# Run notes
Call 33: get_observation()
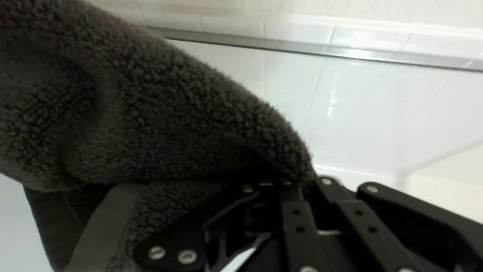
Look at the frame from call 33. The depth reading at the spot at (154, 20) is 50.4 centimetres.
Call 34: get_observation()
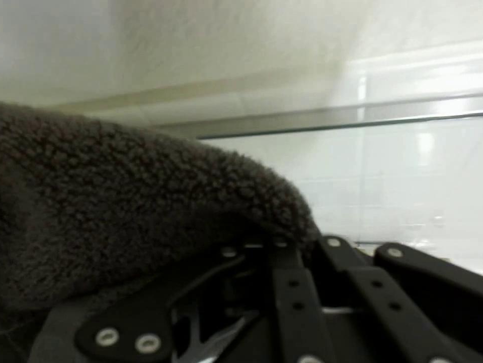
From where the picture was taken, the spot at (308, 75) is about 31.9 centimetres away.
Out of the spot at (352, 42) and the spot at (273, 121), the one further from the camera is the spot at (273, 121).
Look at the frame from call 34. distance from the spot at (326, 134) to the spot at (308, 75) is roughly 9.2 centimetres
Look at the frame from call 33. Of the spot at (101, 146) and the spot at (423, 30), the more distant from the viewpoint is the spot at (423, 30).
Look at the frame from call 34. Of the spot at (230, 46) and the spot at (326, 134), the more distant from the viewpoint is the spot at (326, 134).
